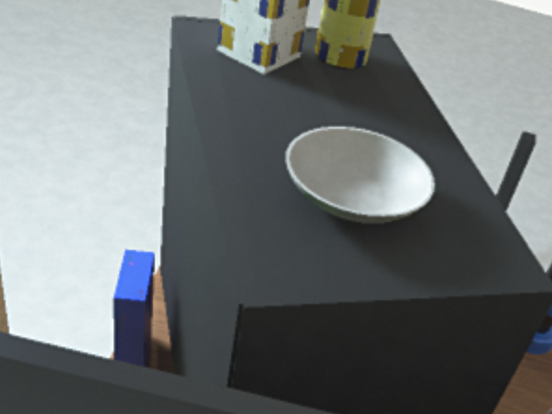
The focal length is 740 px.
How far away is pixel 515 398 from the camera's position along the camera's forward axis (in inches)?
42.74

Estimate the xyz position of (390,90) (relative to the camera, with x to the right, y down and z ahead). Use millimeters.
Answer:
(139, -141, 903)

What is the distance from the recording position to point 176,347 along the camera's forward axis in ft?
3.33

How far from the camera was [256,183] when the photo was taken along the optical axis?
70.9 centimetres

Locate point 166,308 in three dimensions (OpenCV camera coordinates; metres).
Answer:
(-0.161, 0.152, 1.120)

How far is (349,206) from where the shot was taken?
69.6 cm

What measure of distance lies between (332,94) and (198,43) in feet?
0.57

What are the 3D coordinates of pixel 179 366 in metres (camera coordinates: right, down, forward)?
(-0.126, 0.210, 0.978)

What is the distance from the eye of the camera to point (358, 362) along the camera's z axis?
65.1cm

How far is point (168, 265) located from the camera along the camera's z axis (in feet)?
3.53

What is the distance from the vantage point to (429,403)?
71.8 cm

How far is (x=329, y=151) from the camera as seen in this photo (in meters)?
0.74

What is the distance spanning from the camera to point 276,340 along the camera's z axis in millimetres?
609
